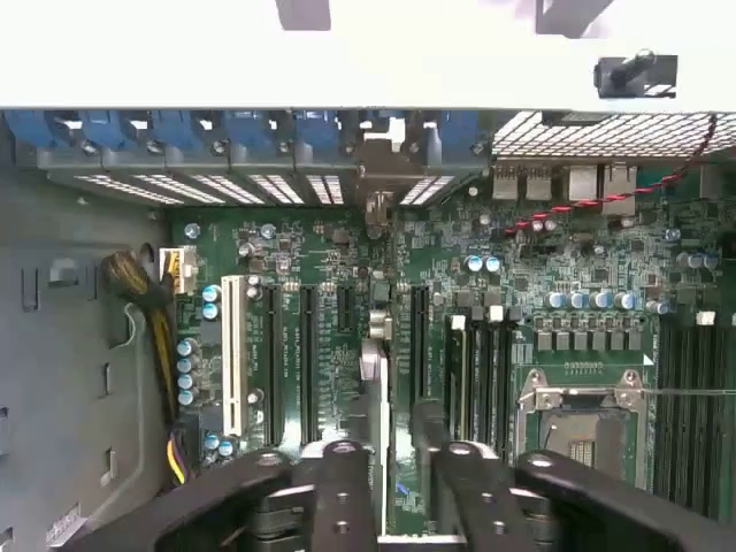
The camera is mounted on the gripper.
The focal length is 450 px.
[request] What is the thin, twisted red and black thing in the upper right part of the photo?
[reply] A pair of twisted wires
[request] How much extra depth does the processor socket at column 588, row 414 have over the point at column 360, row 439?
[reply] approximately 5.3 inches
[request] Depth check: which is nearer the camera, the point at column 133, row 377 or the motherboard at column 334, row 344?
[reply] the point at column 133, row 377
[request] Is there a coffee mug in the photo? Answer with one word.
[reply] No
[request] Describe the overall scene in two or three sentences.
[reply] The photo looks into an open computer case holding a large green motherboard with expansion slots, memory slots and a processor socket. Blue clips and slotted metal covers run along the top, and bundled cables lie on the left. A dark robotic gripper reaches in from the bottom edge.
